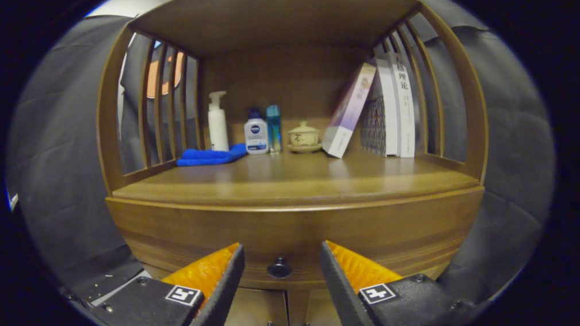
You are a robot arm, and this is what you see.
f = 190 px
- More than 0.2 m between the camera and the brown wooden drawer at (304, 232)? Return JSON.
- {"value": false}
- depth from camera for the spot at (239, 59)
Use metres. Return JSON.
- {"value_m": 0.459}
- Say whether the slim blue bottle at (274, 127) is located less than 0.2 m from the camera that shot this. Return JSON.
- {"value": false}
- Am I right that the spot at (194, 268) is closer to the camera than the white pump bottle at (218, 123), or not? Return JSON.
- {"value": true}
- Is the spot at (261, 268) out past 0.4 m from the camera? Return JSON.
- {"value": false}
- the depth at the folded blue cloth at (210, 156)? Use metres. Return JSON.
- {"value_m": 0.377}
- Looking at this photo, is the polished wooden worktop at (298, 183) or the small lidded ceramic cup at (304, 136) farther from where the picture was taken? Return JSON.
- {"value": "small lidded ceramic cup"}
